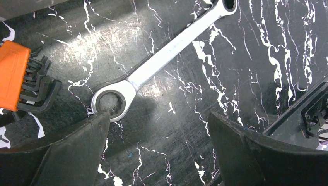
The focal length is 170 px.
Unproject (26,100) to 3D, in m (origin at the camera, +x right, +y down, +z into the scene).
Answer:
(-0.110, 0.005, 0.136)

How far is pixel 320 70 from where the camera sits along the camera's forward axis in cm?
37.5

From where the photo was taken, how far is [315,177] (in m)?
0.050

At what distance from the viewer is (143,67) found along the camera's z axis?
17.9cm

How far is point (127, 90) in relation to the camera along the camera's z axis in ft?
0.543

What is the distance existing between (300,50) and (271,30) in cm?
10.3

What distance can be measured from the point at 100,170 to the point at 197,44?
7.24 inches

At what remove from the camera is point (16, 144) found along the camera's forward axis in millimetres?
138

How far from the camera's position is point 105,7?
0.527 ft

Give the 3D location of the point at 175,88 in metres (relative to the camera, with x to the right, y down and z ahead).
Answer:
(0.017, -0.007, 0.204)

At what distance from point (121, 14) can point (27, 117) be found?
0.127 meters

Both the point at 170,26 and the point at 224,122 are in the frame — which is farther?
the point at 170,26

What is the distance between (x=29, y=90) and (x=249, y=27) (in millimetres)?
289

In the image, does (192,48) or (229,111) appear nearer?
(192,48)

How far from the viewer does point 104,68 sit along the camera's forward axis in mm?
165

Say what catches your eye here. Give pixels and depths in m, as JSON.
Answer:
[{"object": "wrench", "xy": [155, 65], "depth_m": 0.185}]

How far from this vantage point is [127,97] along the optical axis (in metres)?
0.166

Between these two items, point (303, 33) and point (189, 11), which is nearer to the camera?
point (189, 11)
